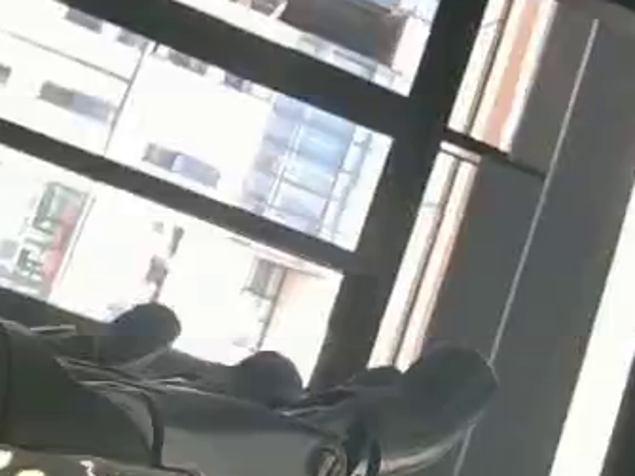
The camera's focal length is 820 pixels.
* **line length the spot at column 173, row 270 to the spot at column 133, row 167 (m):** 0.36
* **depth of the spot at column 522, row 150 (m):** 2.83
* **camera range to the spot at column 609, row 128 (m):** 2.70
